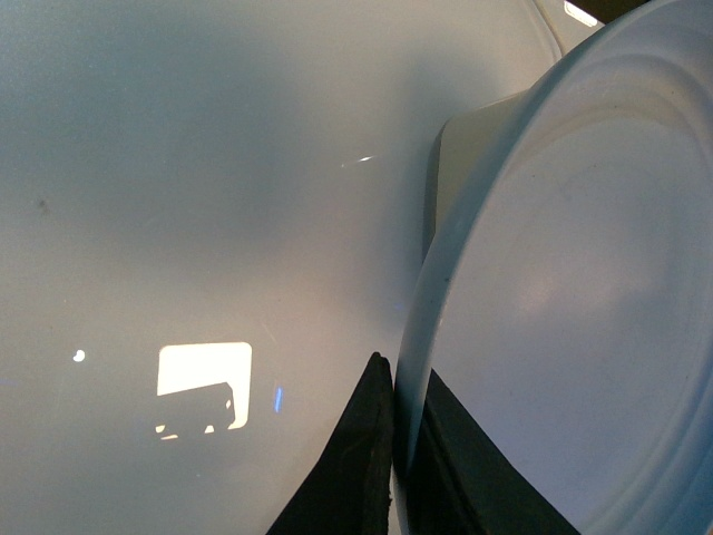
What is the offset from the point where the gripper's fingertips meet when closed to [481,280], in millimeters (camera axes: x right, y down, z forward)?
(25, -20, 17)

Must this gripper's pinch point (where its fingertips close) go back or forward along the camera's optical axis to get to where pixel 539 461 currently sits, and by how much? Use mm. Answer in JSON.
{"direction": "forward", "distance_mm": 48}

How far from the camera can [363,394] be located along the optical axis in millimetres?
82

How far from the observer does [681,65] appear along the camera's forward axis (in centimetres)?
13.3

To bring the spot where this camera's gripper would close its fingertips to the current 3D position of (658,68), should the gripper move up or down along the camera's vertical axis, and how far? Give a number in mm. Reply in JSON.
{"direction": "up", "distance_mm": 82}

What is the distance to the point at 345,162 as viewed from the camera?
420 millimetres

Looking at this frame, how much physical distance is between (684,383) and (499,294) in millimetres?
127

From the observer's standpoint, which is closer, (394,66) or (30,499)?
(30,499)

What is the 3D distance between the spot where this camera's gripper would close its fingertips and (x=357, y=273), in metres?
0.325

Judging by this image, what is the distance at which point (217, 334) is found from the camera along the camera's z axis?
0.357 meters

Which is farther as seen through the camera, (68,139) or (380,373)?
(68,139)

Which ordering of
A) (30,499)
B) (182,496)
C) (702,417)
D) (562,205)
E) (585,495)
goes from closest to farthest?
(562,205), (585,495), (702,417), (30,499), (182,496)

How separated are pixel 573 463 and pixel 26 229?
1.106 ft

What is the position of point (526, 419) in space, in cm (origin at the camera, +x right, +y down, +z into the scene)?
(5.4, 4.6, 14.1)

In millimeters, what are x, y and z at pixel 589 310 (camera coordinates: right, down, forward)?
(79, 12, 149)

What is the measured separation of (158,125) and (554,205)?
0.997 feet

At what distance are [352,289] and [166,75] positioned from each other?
0.771 feet

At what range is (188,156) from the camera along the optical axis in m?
0.345

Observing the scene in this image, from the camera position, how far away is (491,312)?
0.404 ft

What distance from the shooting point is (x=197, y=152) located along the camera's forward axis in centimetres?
34.9

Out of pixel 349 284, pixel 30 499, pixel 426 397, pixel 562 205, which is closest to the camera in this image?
pixel 426 397

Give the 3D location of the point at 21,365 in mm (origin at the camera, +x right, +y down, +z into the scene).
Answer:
(-219, 60, 289)

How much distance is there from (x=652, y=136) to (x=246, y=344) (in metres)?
0.311

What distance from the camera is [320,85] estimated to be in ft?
1.332

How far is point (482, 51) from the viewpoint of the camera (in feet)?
1.672

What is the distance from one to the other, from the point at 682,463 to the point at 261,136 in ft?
1.151

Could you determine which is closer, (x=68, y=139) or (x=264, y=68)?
(x=68, y=139)
